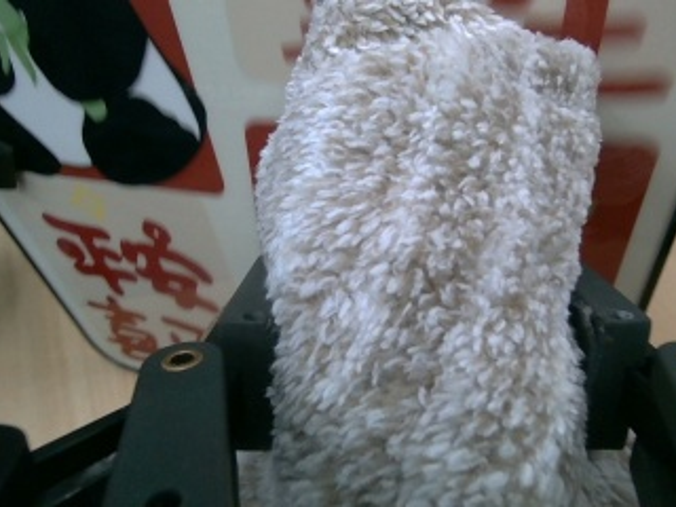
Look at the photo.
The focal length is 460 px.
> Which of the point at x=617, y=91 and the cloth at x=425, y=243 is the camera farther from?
the point at x=617, y=91
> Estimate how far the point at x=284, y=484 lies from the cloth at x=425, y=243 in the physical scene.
4.3 cm
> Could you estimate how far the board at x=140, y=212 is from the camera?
20.9 cm
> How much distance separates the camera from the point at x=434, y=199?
7.0 cm
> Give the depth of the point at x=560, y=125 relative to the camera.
7.4 cm
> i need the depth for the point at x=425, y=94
7.4 cm
